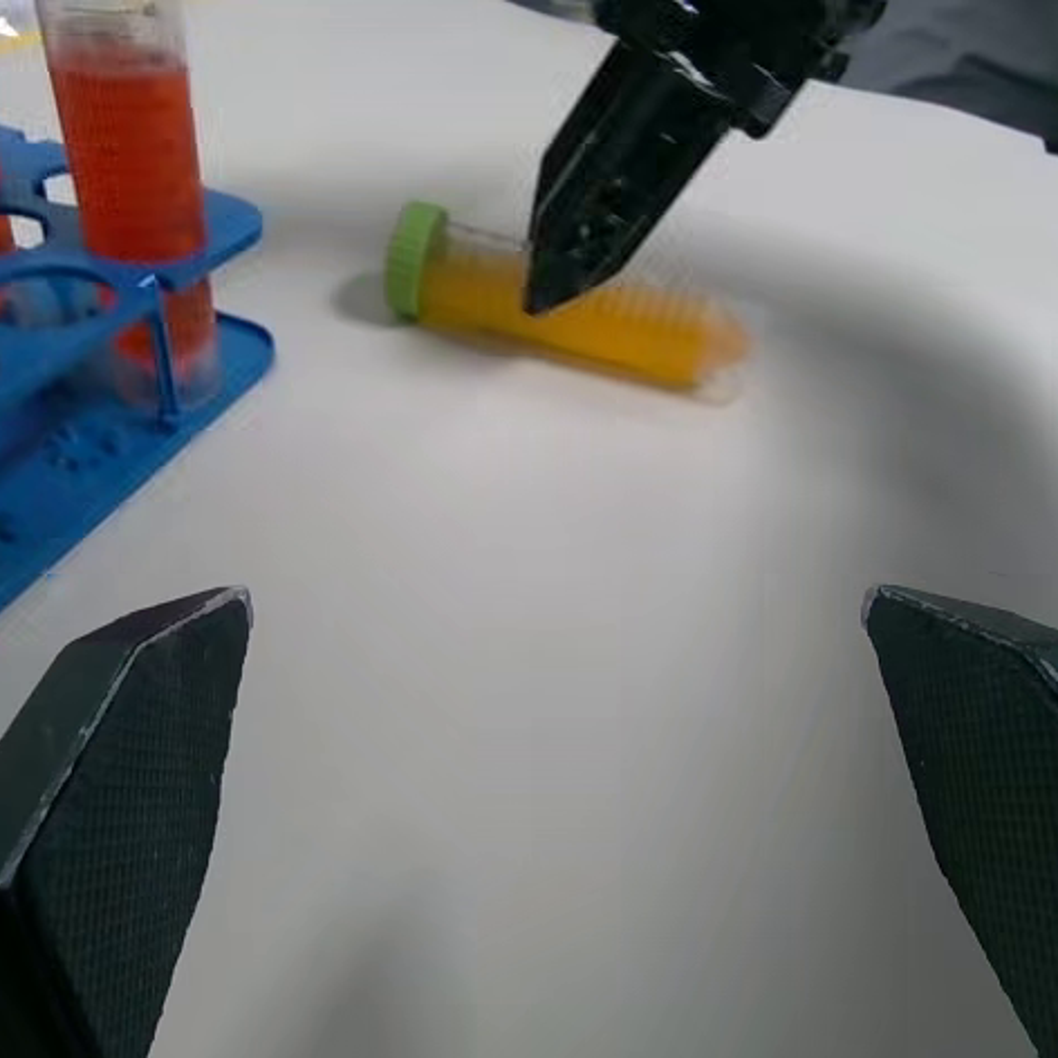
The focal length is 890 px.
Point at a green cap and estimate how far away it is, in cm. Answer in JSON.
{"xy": [420, 229], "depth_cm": 26.5}
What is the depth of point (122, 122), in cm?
18.8
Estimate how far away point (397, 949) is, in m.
0.14
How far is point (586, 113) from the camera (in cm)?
22.1
